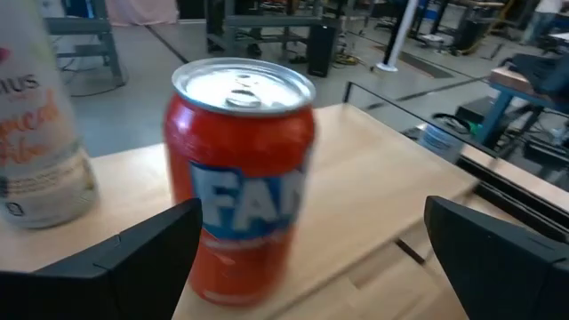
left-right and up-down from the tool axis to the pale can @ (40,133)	left: 15.0 cm, then up: 1.5 cm
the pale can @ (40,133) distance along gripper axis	6.1 cm
